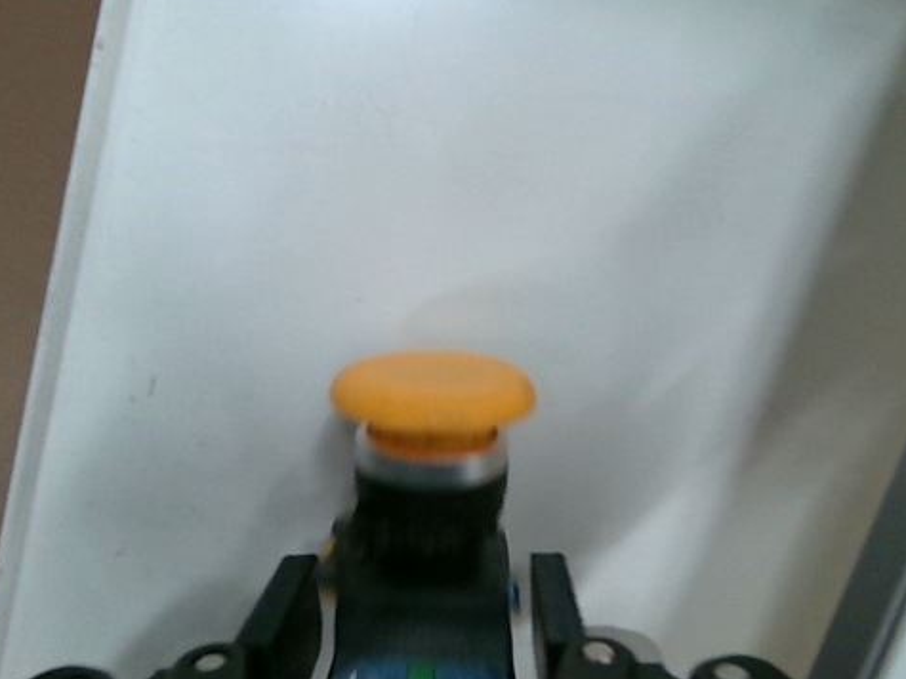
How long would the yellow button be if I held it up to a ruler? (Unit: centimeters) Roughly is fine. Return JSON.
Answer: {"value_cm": 4}
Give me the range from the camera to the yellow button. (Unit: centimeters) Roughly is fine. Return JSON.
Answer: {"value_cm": 14}
